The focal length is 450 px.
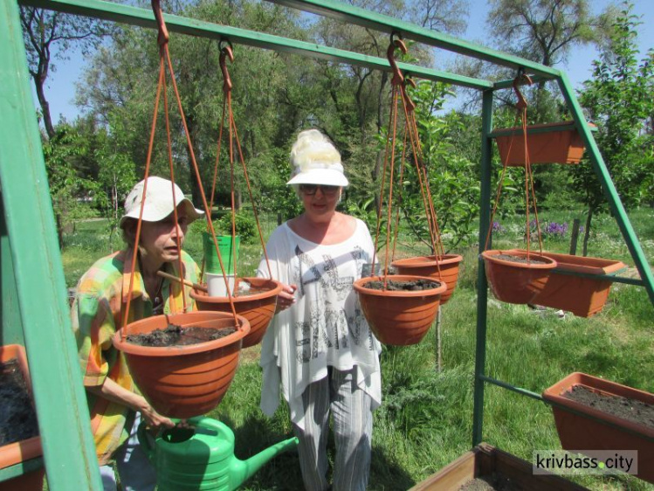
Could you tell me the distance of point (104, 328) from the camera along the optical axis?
58.1 inches

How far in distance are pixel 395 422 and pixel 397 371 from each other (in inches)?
17.7

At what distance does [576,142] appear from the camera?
200cm

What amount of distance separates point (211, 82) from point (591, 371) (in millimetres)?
13644

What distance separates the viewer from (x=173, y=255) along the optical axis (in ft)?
4.91

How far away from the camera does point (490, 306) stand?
5.11 metres

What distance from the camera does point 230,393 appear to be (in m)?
3.21

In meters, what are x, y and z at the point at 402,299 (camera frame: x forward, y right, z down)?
(1.38, 0.23, 0.16)

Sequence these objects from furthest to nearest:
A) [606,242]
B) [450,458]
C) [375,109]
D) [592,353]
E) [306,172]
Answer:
[375,109] > [606,242] > [592,353] > [450,458] > [306,172]

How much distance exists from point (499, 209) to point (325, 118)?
57.0 ft

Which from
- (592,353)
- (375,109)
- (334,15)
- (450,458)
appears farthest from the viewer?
(375,109)

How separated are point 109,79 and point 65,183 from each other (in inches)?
608

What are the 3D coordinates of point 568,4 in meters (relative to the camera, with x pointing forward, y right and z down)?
(16.46, 8.79, -8.74)

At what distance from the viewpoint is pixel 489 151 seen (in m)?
2.33

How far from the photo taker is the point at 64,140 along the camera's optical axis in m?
9.35

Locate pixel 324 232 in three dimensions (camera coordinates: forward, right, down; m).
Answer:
(2.03, -0.01, -0.06)

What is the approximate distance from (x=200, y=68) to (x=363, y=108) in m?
7.64

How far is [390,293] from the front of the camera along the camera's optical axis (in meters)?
1.37

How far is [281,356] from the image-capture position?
6.46 feet

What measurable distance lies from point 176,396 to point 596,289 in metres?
1.87

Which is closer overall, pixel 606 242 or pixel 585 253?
pixel 585 253

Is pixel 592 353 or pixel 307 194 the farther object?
pixel 592 353
